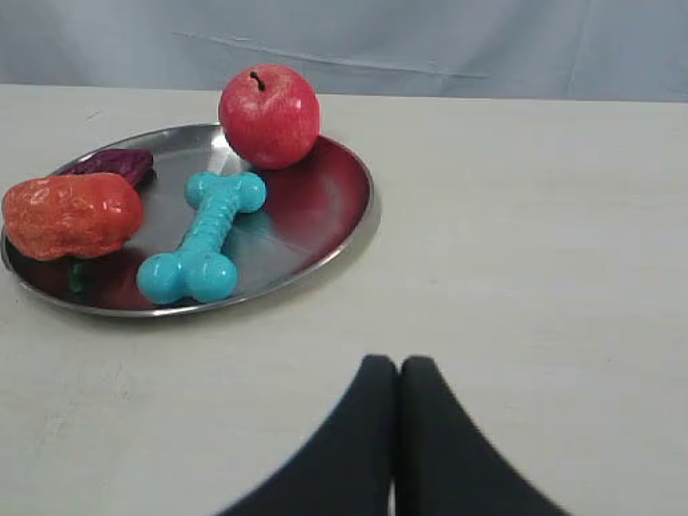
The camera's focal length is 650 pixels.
The orange lumpy toy should sit in the middle of the final image. Adding canvas is not allowed, only trimming: which side, left or right?
=> right
If a line-scan sensor read this frame column by column starting from the right edge, which would it capture first, the red apple or the orange lumpy toy?
=> the red apple
Compared with the right side of the image, does the left side show less or more of the turquoise bone?
=> more
Were the photo reflected across its vertical midline, where would the turquoise bone end up, right or left?
=> right
